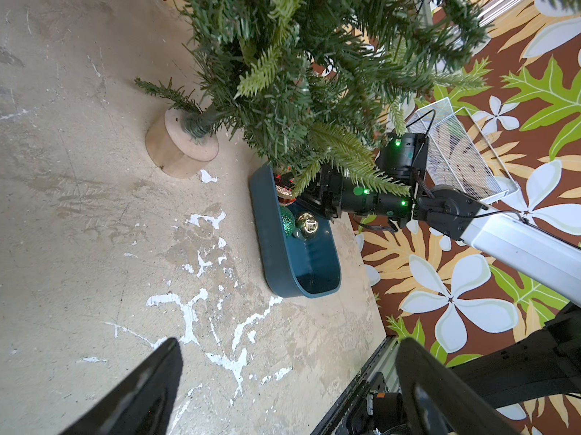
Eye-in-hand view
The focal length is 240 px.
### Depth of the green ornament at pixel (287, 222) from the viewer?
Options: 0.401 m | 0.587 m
0.401 m

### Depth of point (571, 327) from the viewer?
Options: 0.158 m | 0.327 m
0.327 m

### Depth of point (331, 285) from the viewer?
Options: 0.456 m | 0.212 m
0.456 m

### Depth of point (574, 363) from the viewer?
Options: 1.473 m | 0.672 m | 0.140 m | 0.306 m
0.306 m

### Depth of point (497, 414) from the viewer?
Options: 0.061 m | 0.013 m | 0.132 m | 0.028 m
0.061 m

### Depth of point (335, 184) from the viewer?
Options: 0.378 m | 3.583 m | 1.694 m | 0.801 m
0.378 m

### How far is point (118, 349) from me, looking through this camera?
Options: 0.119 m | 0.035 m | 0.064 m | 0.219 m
0.219 m

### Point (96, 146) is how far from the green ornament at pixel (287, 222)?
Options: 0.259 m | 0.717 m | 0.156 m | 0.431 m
0.259 m

